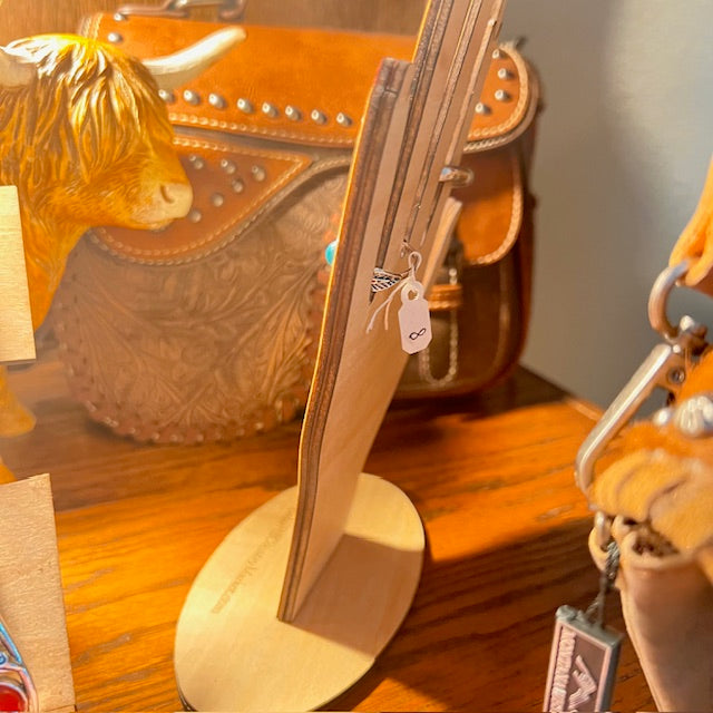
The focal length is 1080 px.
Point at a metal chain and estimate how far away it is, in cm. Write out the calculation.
Pixel: (604, 584)
Edges: (593, 623), (615, 541)
Size in pixels = sqrt((615 - 593)^2 + (623 - 541)^2) = 85 px
Real size: about 2.2 cm
Depth = focal length * real size / size in pixels = 1080 * 2.2 / 85 = 28.0 cm
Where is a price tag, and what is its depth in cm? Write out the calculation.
Pixel: (414, 318)
Edges: (412, 279), (414, 353)
Size in pixels = sqrt((414 - 412)^2 + (353 - 279)^2) = 74 px
Real size: about 2.1 cm
Depth = focal length * real size / size in pixels = 1080 * 2.1 / 74 = 30.6 cm
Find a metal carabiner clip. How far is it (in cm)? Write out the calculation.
Pixel: (648, 374)
Edges: (582, 488), (686, 261)
Size in pixels = sqrt((686 - 582)^2 + (488 - 261)^2) = 250 px
Real size: about 6.6 cm
Depth = focal length * real size / size in pixels = 1080 * 6.6 / 250 = 28.5 cm
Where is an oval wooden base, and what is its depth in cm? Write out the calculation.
Pixel: (322, 627)
Edges: (182, 692), (420, 520)
Size in pixels = sqrt((420 - 182)^2 + (692 - 520)^2) = 294 px
Real size: about 9.7 cm
Depth = focal length * real size / size in pixels = 1080 * 9.7 / 294 = 35.6 cm
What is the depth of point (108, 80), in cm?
33.6
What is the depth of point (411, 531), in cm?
39.6
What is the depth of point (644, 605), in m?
0.266
